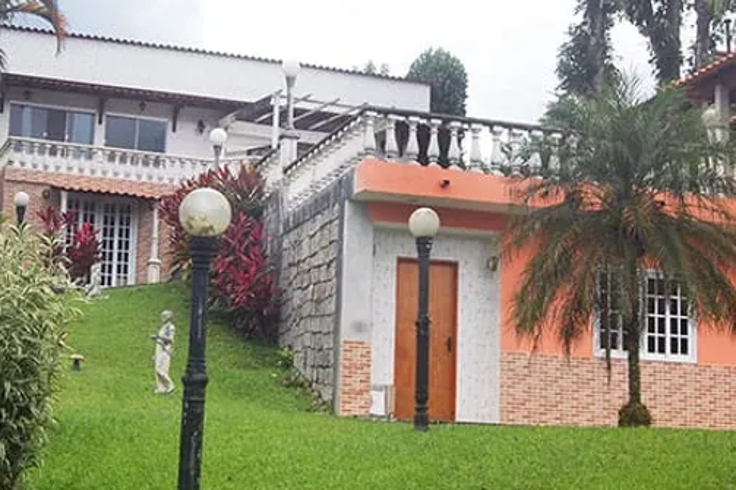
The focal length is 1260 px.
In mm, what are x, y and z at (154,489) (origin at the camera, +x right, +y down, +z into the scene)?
(-1509, 1726, 8908)

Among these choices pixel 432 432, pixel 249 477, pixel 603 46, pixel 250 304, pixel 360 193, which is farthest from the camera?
pixel 603 46

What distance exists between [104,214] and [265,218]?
8.23m

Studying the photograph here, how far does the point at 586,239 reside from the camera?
12410 mm

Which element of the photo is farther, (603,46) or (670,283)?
(603,46)

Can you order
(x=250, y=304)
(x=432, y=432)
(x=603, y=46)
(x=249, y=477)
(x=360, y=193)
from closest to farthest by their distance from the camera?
(x=249, y=477), (x=432, y=432), (x=360, y=193), (x=250, y=304), (x=603, y=46)

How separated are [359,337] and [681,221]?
13.6 ft

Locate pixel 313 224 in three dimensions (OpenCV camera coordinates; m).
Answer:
(-0.71, -0.27, 16.47)

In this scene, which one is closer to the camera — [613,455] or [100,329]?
[613,455]

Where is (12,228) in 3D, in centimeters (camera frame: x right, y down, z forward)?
(-250, -11, 888)

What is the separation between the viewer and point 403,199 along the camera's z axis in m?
14.9

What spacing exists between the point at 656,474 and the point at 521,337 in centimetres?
499

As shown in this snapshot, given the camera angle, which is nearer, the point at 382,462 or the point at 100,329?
the point at 382,462

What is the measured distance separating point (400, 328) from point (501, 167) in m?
2.30

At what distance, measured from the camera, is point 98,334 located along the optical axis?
17759 mm

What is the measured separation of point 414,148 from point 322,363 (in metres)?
2.84

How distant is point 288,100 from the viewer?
66.8 ft

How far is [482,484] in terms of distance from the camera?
942cm

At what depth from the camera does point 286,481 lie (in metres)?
9.28

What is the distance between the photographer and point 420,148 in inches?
594

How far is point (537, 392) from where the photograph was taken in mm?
15637

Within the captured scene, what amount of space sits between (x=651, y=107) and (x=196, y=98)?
17735mm

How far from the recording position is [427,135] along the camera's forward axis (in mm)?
15157
